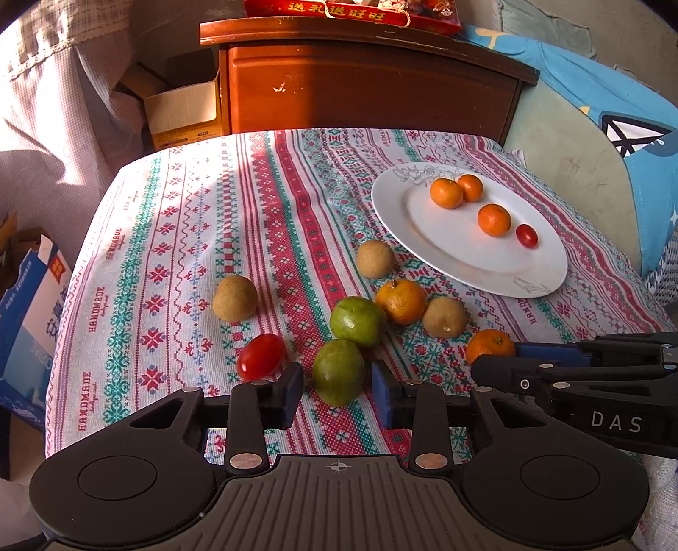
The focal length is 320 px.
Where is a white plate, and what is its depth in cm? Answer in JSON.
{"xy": [443, 249], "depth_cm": 25.1}
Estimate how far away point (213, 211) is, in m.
0.27
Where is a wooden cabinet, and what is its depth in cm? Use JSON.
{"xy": [365, 84], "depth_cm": 35.0}
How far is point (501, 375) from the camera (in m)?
0.15
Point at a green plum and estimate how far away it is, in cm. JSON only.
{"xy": [340, 371], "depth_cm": 15.5}
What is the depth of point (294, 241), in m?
0.25
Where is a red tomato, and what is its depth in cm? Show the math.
Pixel: (260, 355)
Edges: (247, 344), (274, 370)
Size in the image = sqrt((274 - 247)^2 + (370 - 344)^2) = 37 px
Actual size ≈ 2.0 cm
Depth = focal length * actual size / size in the image = 320 * 2.0 / 37 = 17.3 cm
